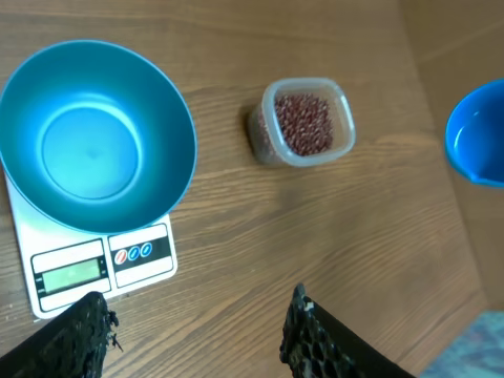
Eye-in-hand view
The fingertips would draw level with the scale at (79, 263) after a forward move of 20 centimeters.
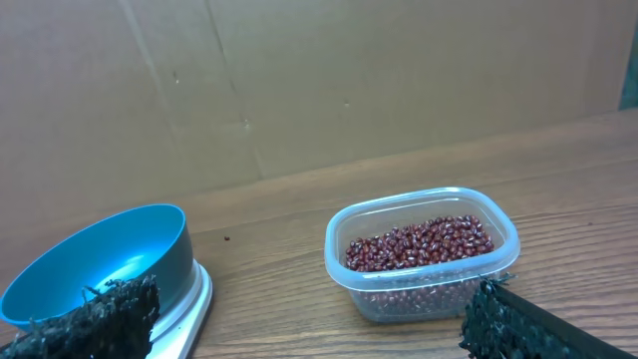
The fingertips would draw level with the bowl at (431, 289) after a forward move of 12 centimeters.
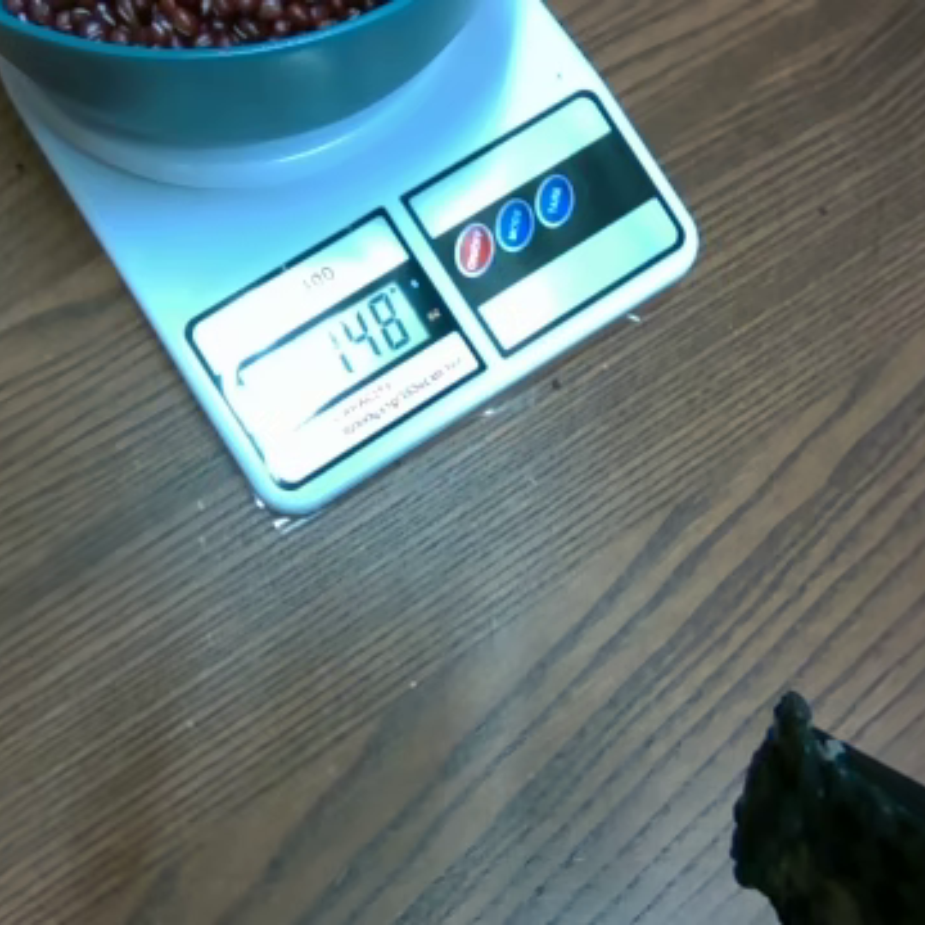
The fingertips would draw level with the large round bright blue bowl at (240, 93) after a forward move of 12 centimeters.
